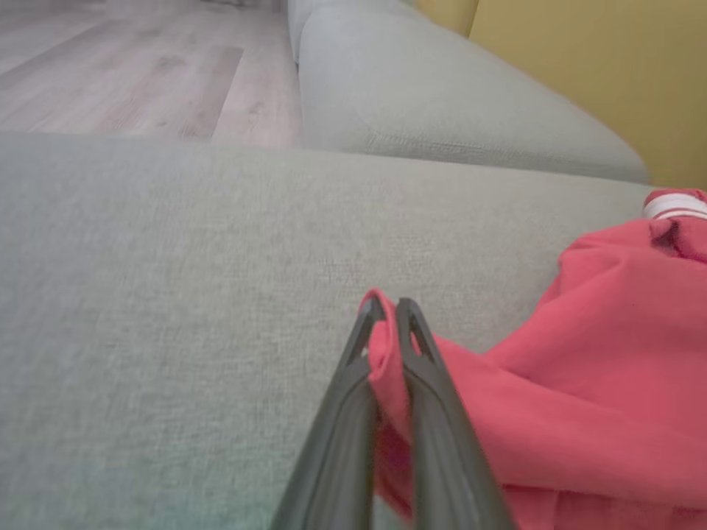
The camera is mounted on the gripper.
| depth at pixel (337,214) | 0.224 m |
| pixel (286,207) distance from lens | 0.222 m |
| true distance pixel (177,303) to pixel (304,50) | 1.189 m |
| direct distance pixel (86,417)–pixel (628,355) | 0.194 m |
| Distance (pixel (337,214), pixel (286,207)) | 0.030 m |
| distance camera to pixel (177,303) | 0.156 m |
